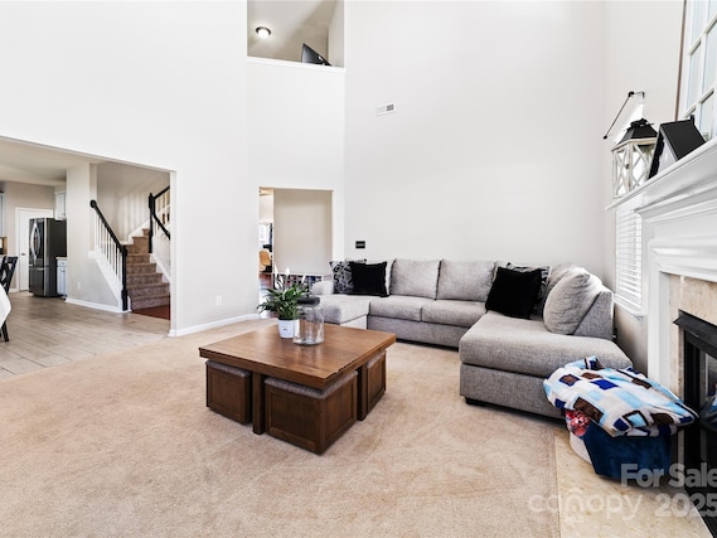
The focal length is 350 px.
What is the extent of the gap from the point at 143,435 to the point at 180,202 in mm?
3056

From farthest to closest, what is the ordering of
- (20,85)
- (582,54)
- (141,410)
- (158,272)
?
(158,272)
(582,54)
(20,85)
(141,410)

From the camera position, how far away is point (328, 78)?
5525 millimetres

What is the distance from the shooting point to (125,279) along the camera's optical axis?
19.2 ft

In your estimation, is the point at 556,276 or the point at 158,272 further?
the point at 158,272

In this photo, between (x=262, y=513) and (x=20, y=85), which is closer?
(x=262, y=513)

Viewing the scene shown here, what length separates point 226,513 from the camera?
4.69ft

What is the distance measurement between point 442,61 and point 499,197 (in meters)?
2.02

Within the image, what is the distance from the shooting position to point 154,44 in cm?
404

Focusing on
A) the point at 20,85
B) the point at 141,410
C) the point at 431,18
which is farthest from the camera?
the point at 431,18

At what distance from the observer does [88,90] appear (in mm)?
3445

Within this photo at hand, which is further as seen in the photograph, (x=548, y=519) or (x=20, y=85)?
(x=20, y=85)

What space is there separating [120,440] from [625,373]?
2.79m

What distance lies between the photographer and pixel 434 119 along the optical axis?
4.87 meters

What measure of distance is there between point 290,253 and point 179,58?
10.8 ft

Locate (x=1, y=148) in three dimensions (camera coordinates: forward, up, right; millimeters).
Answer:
(4835, 1706, -5030)

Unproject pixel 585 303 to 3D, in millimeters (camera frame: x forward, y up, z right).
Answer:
(2527, -236, 1576)

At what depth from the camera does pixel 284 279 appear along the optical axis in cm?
282

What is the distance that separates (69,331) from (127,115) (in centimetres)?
277

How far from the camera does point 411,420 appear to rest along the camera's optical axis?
2.26 meters

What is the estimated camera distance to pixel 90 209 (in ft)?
19.6

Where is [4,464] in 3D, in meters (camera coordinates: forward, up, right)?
(1.72, -0.98, -1.78)

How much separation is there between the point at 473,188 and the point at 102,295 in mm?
6202
